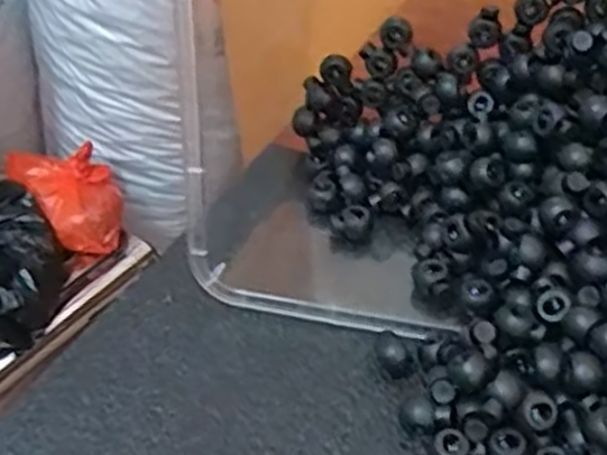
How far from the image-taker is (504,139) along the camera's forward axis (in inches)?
15.94

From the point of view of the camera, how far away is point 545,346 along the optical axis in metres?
0.343

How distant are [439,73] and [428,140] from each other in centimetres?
4.2

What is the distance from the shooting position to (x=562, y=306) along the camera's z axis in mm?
352

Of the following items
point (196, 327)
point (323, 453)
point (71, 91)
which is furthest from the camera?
point (71, 91)

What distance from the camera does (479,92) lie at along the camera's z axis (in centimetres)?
43.9

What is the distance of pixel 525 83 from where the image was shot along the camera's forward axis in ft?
1.379

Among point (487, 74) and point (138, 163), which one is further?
point (138, 163)

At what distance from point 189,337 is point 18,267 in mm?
464

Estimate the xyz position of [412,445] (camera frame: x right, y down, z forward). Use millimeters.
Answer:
(46, 92, 344)

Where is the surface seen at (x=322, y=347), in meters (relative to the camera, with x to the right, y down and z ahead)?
(0.009, 0.057, 0.385)

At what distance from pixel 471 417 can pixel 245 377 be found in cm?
10.5

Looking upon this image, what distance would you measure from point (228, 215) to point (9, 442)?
0.504ft

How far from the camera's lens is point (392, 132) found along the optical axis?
1.447 ft

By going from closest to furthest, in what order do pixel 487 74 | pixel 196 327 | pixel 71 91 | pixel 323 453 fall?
1. pixel 323 453
2. pixel 196 327
3. pixel 487 74
4. pixel 71 91

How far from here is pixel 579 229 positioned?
0.366m

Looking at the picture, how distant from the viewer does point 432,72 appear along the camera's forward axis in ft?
1.482

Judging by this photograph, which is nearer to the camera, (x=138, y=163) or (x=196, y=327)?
(x=196, y=327)

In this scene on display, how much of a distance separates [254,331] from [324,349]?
0.119 feet

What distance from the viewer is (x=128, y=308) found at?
40.9 centimetres

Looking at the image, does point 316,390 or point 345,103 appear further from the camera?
point 345,103

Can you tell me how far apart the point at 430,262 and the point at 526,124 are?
8.4 centimetres

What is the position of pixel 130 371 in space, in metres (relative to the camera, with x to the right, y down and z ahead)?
(-0.080, 0.067, 0.381)
